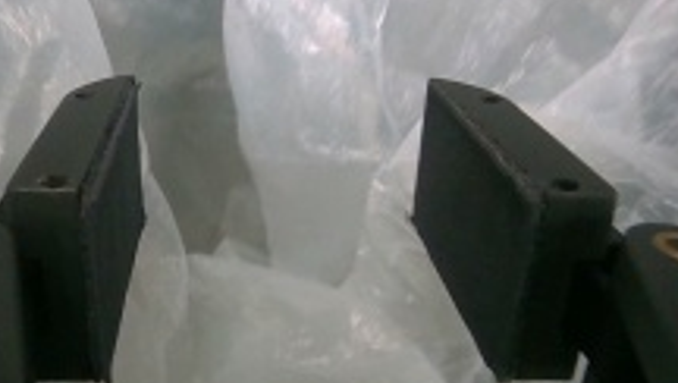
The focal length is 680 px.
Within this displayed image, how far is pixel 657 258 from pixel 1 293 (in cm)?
6.8

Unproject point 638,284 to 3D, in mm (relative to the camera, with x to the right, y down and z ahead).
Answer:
(30, 9, 74)

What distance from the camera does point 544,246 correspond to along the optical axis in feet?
0.268

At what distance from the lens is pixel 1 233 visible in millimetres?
72

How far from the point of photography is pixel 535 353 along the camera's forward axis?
8.7cm

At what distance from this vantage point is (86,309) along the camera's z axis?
7.7 cm

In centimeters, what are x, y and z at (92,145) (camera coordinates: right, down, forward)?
(-3.2, -0.6, 8.4)

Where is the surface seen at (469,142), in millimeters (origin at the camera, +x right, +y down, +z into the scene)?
(17, -7, 96)

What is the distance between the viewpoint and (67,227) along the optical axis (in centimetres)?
7.4

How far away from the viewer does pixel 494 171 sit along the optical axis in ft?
0.292

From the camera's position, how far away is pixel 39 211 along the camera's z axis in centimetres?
7.3

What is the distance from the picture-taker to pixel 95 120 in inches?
3.59

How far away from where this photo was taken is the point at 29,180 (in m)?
0.075
